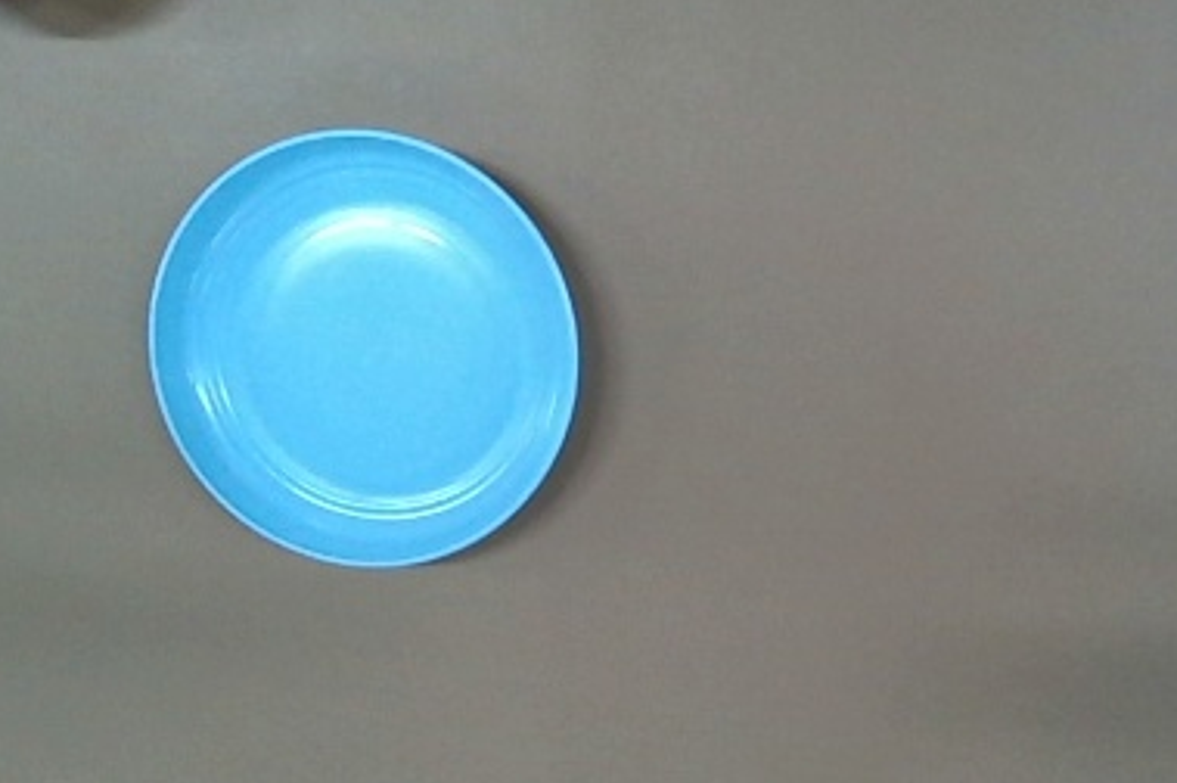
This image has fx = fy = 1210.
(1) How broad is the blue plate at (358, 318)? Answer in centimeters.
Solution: roughly 19.8 cm
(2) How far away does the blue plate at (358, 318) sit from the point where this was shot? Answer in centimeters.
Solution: About 55.9 cm.
